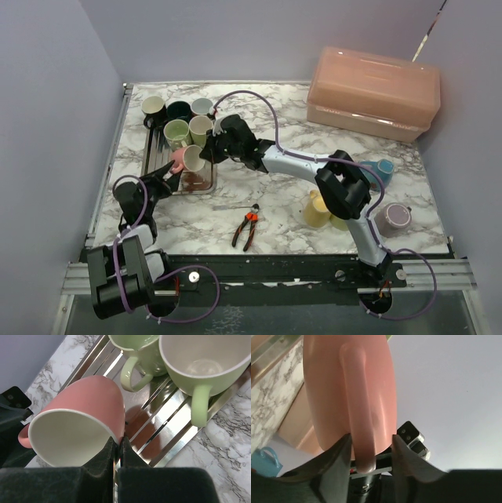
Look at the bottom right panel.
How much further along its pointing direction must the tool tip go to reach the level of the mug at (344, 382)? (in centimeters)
1.6

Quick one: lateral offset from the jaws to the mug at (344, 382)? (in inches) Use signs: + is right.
-0.7

